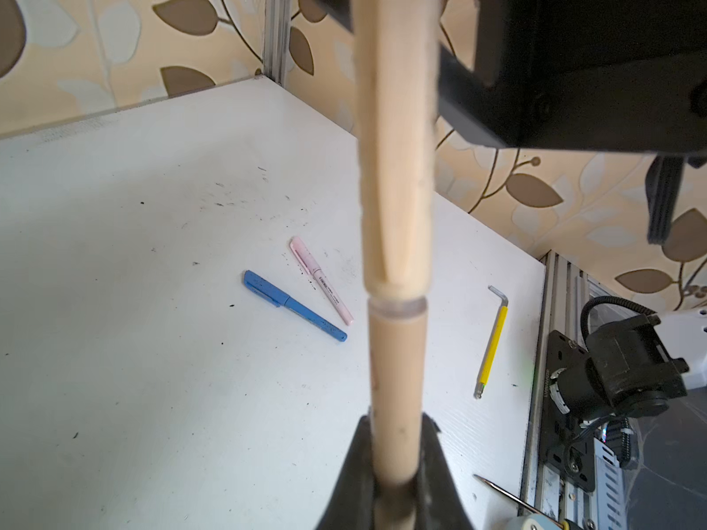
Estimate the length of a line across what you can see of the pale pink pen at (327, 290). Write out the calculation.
Real size: about 13.5 cm
Opposite edges: (291, 239), (351, 323)
Size in the image = sqrt((351 - 291)^2 + (323 - 239)^2) = 103 px
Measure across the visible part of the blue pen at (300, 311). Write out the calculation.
Real size: about 13.5 cm
Opposite edges: (244, 276), (345, 340)
Size in the image = sqrt((345 - 244)^2 + (340 - 276)^2) = 120 px
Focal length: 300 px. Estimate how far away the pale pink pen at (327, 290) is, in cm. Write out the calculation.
Distance from the camera = focal length * real size / size in the image = 300 * 13.5 / 103 = 39.3 cm
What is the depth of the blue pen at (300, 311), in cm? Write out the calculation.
Distance from the camera = focal length * real size / size in the image = 300 * 13.5 / 120 = 33.8 cm
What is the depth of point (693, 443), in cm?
44.9
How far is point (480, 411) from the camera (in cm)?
36.0
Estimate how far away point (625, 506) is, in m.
0.350
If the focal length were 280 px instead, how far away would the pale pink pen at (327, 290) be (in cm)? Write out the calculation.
Distance from the camera = focal length * real size / size in the image = 280 * 13.5 / 103 = 36.7 cm
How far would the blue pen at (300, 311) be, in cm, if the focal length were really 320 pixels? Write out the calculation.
Distance from the camera = focal length * real size / size in the image = 320 * 13.5 / 120 = 36.0 cm
